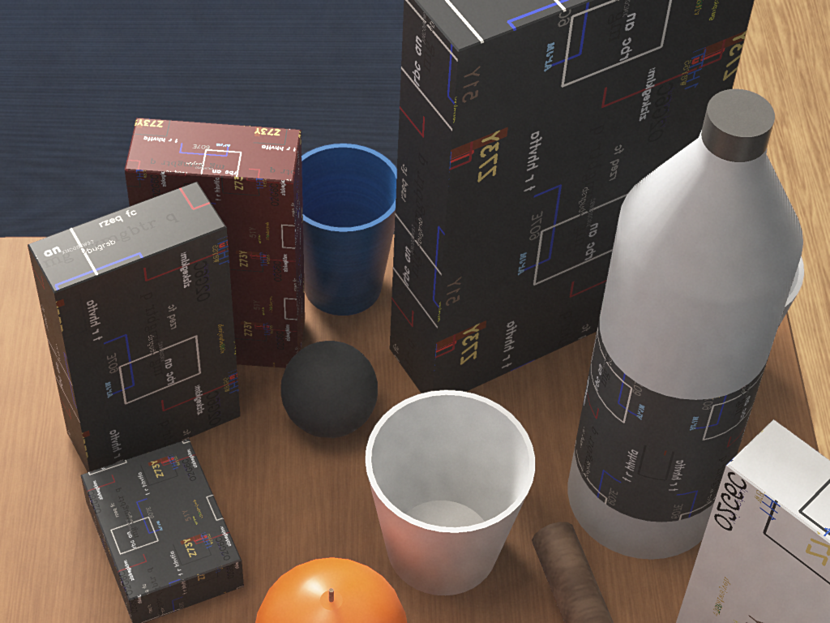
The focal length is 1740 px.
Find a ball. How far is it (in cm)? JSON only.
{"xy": [329, 389], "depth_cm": 98.6}
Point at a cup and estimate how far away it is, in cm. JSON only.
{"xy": [344, 202], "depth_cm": 107.9}
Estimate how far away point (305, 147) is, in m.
1.517
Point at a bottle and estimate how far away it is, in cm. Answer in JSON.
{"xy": [684, 334], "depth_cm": 82.5}
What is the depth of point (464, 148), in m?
0.874
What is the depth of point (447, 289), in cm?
95.8
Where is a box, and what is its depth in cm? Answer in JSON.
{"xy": [140, 325], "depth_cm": 92.3}
